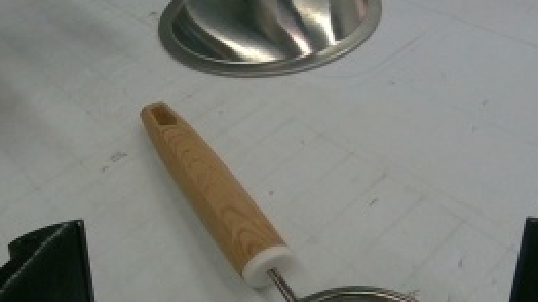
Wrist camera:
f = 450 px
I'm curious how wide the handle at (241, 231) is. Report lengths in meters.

0.020

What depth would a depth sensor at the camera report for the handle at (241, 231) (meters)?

0.164

